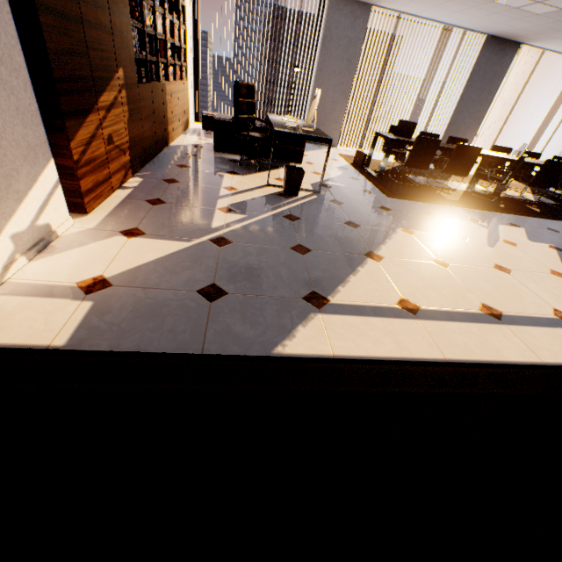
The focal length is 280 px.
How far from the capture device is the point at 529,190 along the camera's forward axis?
7.38 meters

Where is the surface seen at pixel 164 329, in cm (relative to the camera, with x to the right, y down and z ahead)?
(-67, 28, 162)

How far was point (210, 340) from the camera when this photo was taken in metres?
1.61

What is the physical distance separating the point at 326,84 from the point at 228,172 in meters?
4.74

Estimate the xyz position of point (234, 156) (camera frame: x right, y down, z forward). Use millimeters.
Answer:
(-863, -2327, 5262)

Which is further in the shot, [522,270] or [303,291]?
[522,270]

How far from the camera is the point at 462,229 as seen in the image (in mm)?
3928

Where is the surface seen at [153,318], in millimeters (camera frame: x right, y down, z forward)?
(-762, 223, 1676)

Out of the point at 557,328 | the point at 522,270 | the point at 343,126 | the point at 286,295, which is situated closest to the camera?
the point at 286,295

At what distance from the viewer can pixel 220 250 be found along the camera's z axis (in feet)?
7.97

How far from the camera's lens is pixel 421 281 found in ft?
8.38

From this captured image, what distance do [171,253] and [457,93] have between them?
30.3 feet

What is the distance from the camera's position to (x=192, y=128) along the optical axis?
22.7 feet

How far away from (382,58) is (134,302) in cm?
6917

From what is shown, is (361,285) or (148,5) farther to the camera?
(148,5)

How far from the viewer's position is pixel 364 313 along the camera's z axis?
2.04 meters

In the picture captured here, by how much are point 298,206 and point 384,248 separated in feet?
4.08

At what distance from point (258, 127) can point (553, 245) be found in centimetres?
500

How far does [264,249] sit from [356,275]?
0.85 metres

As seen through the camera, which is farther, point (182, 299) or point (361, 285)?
point (361, 285)

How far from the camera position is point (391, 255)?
9.51 ft

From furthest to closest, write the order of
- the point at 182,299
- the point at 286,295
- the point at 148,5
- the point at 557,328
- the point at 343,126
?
the point at 343,126
the point at 148,5
the point at 557,328
the point at 286,295
the point at 182,299

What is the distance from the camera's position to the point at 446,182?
21.4ft
